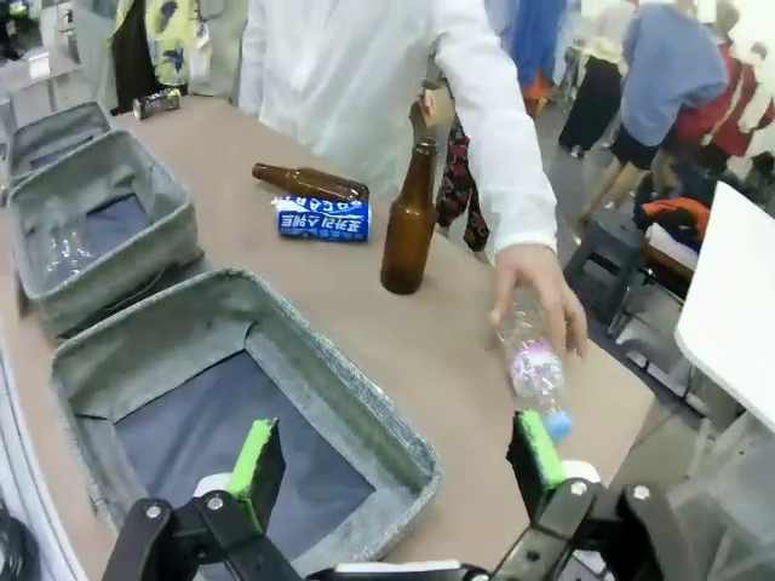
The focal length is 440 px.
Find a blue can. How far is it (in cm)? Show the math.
Pixel: (316, 218)
Edges: (278, 216), (371, 222)
Apparent span = √((371 - 278)² + (222 - 216)²) = 93 px
Actual span ≈ 12.5 cm
Depth = focal length · actual span / apparent span = 440 · 12.5 / 93 = 59.1 cm
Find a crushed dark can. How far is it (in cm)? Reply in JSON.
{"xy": [165, 99], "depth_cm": 86.2}
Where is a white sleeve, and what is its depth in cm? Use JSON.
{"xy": [504, 154], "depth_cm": 48.9}
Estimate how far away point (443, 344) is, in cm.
49.0
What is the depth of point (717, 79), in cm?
143.0
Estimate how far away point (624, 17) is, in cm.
258.6
